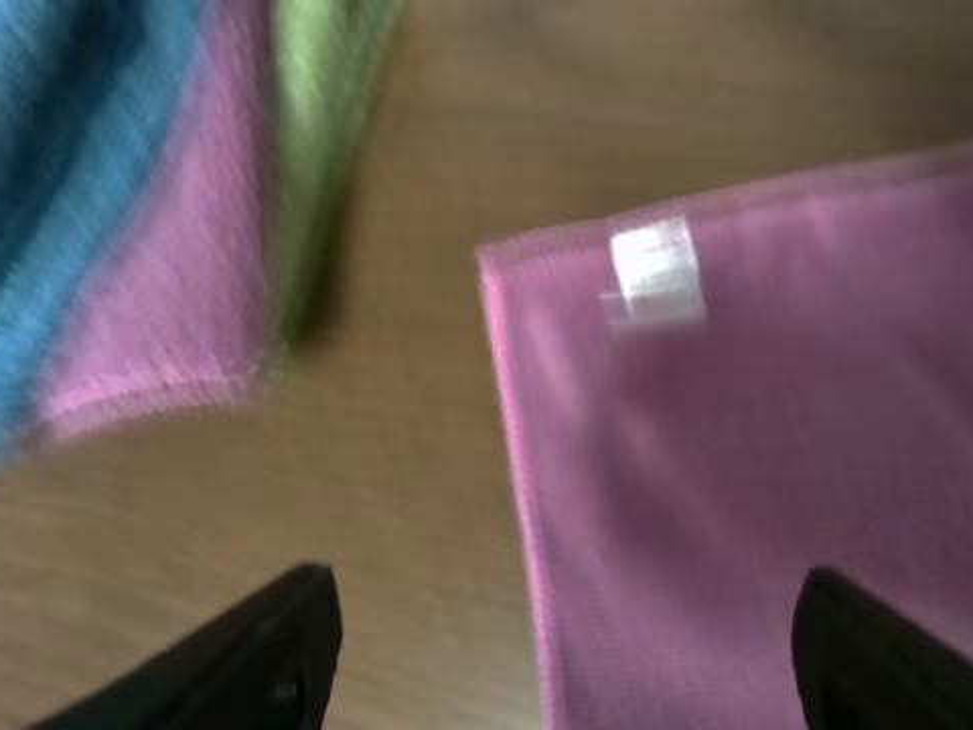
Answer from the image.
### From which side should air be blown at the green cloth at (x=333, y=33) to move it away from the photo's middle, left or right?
right

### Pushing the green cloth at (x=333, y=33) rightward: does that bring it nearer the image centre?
yes

